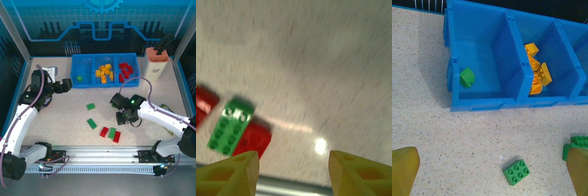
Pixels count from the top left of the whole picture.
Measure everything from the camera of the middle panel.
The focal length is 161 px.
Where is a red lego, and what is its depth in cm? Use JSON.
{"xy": [257, 142], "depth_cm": 19.2}
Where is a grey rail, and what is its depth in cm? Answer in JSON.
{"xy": [290, 185], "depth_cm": 22.8}
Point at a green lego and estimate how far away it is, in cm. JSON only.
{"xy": [230, 124], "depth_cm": 18.3}
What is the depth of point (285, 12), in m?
0.166
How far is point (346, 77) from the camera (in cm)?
18.7
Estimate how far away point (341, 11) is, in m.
0.166
